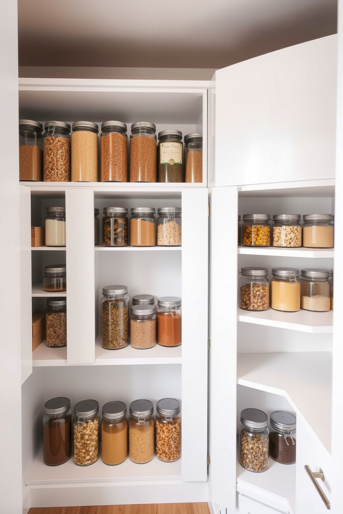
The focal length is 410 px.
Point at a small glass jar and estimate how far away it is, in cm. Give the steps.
Position in the image: (86, 432)
Edge pixels: (85, 465), (87, 400)
Size in the image = √((87 - 85)² + (465 - 400)²) = 65 px
Real size ≈ 23.5 cm
Distance = focal length × real size / size in the image = 410 × 23.5 / 65 = 148.2 cm
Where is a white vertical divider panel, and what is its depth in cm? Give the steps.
Position in the image: (195, 331)
Edge pixels: (193, 479), (195, 189)
Size in the image = √((195 - 193)² + (479 - 189)²) = 290 px
Real size ≈ 97.4 cm
Distance = focal length × real size / size in the image = 410 × 97.4 / 290 = 137.7 cm
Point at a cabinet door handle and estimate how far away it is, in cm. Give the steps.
Position in the image: (317, 484)
Edge pixels: (306, 464), (330, 509)
Size in the image = √((330 - 306)² + (509 - 464)²) = 51 px
Real size ≈ 11.7 cm
Distance = focal length × real size / size in the image = 410 × 11.7 / 51 = 94.1 cm
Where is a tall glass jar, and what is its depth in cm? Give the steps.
Position in the image: (57, 431)
Edge pixels: (55, 465), (58, 397)
Size in the image = √((58 - 55)² + (465 - 397)²) = 68 px
Real size ≈ 24.7 cm
Distance = focal length × real size / size in the image = 410 × 24.7 / 68 = 148.9 cm
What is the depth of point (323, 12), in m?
1.25
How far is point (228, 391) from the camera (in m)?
1.30
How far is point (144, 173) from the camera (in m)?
1.36
